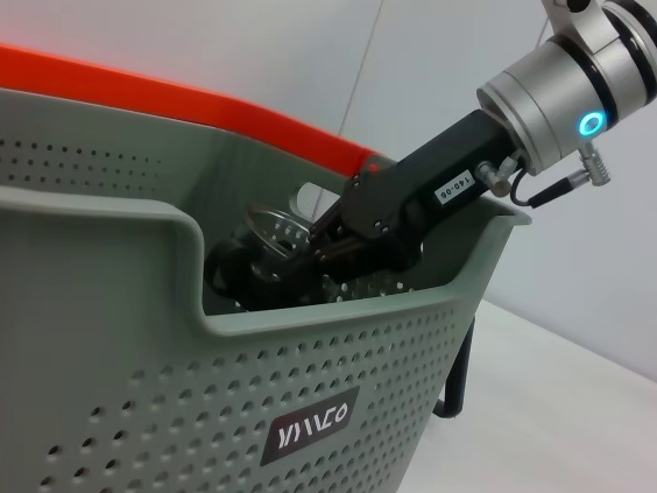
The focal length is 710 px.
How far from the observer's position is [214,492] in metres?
0.254

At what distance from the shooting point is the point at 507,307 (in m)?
0.972

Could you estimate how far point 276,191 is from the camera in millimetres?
522

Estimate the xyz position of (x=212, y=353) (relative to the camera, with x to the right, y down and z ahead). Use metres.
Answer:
(-0.036, 0.034, 0.222)

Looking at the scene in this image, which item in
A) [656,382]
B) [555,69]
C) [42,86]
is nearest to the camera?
[555,69]

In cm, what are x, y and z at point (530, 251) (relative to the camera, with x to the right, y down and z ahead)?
(26.8, 0.6, 95.2)

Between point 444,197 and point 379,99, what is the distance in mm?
337

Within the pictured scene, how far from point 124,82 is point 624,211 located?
65.8 centimetres

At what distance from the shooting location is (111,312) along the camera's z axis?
0.185 m

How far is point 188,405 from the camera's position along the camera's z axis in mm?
224

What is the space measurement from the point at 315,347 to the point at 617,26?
0.226 metres

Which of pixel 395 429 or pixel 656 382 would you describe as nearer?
pixel 395 429

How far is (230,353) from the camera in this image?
22.8cm

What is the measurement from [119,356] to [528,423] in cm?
50.3

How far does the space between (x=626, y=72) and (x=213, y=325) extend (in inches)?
10.13

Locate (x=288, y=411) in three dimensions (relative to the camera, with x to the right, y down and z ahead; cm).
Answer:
(-1.5, 6.3, 26.9)

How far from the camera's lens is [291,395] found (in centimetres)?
26.7

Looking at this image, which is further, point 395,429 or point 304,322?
point 395,429

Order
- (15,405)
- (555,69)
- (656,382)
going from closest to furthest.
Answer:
1. (15,405)
2. (555,69)
3. (656,382)

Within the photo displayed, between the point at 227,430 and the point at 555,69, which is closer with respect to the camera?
the point at 227,430

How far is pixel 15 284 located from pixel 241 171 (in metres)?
0.374

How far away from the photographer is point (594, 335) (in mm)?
910

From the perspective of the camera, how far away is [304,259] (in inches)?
17.02
